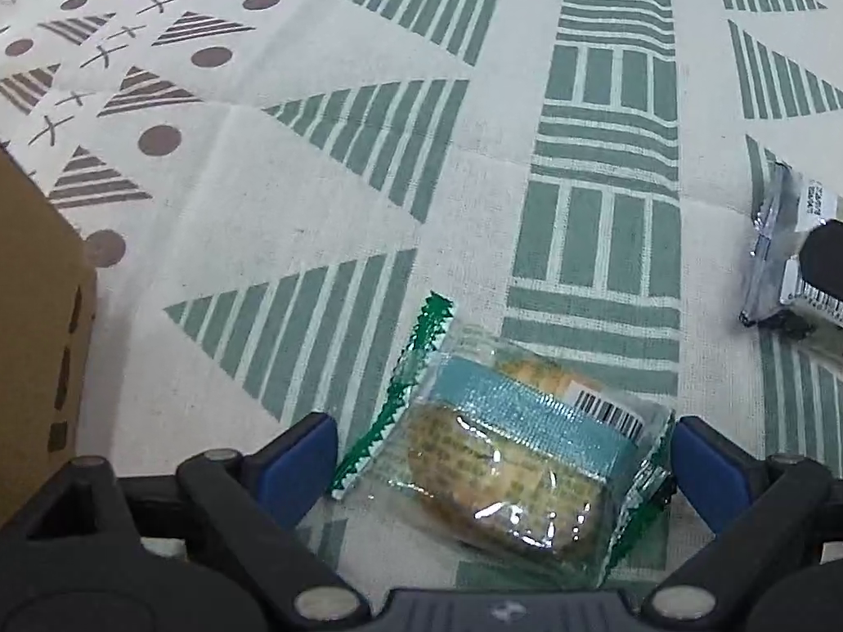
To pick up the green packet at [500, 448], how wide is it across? 1.9 inches
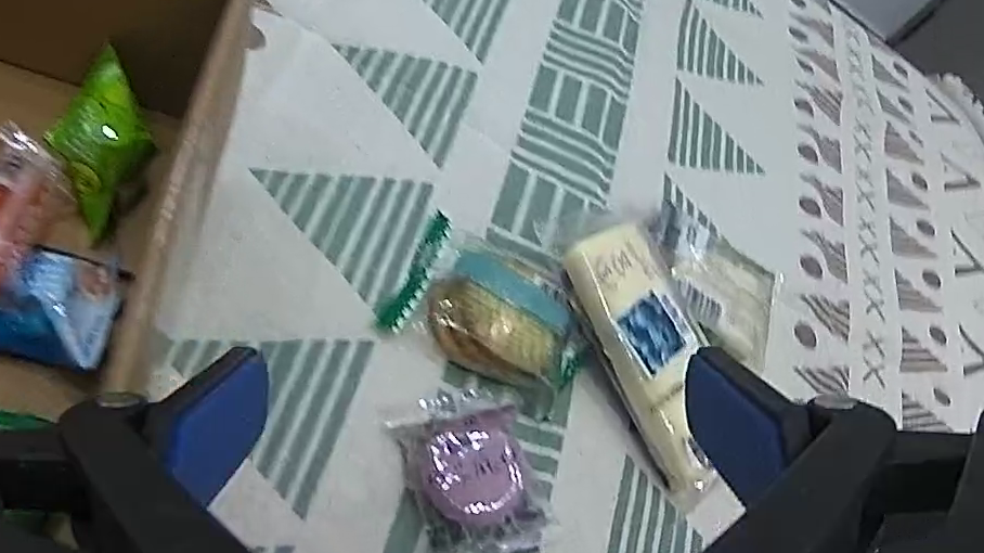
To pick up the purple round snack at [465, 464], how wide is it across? 1.4 inches
